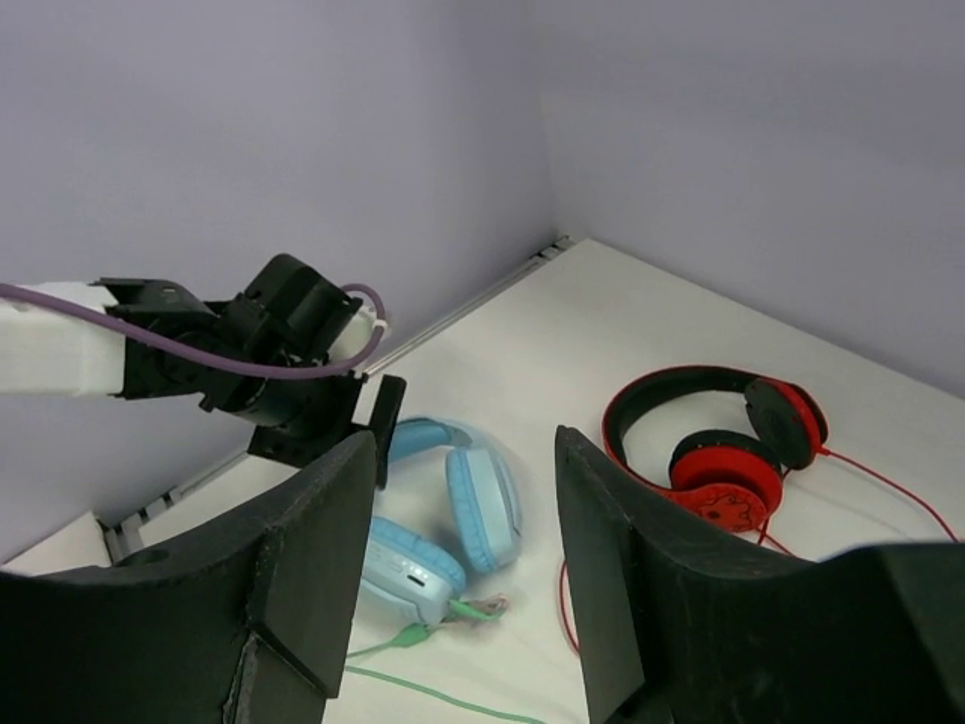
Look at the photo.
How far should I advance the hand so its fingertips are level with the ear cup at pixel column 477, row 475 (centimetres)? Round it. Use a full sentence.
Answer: The gripper's remaining advance to be level with the ear cup at pixel column 477, row 475 is 17 cm.
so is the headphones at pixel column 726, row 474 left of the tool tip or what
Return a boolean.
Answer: False
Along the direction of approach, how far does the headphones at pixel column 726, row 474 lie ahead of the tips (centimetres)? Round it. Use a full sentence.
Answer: Only counting the approach direction, the headphones at pixel column 726, row 474 is forward of the fingertip plane by 15 cm.
